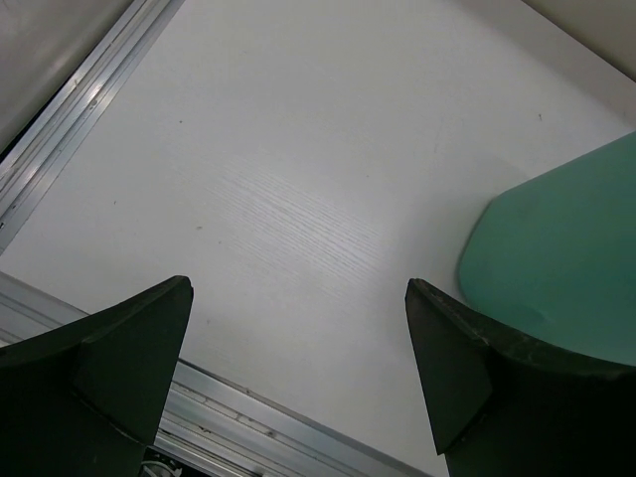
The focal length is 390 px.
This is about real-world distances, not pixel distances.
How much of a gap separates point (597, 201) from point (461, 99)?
280 mm

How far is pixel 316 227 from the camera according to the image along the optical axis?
1.541 ft

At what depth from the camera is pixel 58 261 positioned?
0.40m

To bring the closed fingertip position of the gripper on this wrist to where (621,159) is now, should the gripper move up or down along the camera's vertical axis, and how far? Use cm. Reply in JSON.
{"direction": "up", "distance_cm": 8.6}

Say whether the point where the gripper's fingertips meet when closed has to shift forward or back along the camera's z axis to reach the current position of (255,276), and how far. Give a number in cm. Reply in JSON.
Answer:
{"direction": "forward", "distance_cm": 29.4}

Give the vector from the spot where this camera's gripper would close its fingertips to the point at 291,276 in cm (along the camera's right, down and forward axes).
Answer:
(-1.6, 2.3, 30.4)

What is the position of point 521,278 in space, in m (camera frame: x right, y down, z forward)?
(0.213, 0.037, 0.391)

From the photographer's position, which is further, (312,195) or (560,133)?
(560,133)

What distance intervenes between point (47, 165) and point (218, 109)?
7.74 inches

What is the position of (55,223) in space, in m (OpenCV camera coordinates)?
(-0.266, -0.020, 0.402)

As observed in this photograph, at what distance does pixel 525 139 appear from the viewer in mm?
568

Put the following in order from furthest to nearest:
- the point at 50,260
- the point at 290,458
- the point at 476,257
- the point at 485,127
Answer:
1. the point at 485,127
2. the point at 476,257
3. the point at 290,458
4. the point at 50,260

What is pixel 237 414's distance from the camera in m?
0.42

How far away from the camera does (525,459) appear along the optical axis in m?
0.07

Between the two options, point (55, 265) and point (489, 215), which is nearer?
point (55, 265)

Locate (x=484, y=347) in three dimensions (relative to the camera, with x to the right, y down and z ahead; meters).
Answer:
(0.037, 0.023, 0.083)

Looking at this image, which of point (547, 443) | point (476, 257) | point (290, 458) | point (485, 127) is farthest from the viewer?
point (485, 127)

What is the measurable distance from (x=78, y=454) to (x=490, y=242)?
0.47 m

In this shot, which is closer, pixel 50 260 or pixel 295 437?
pixel 50 260

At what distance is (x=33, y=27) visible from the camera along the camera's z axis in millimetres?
395

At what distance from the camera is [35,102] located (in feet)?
1.44

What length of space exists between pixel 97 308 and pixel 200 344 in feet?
0.36

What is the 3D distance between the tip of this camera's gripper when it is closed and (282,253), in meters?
0.31

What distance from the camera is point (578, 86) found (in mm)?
610

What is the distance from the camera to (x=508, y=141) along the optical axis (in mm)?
559

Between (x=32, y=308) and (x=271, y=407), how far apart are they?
0.27 metres

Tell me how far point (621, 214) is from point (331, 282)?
281 millimetres
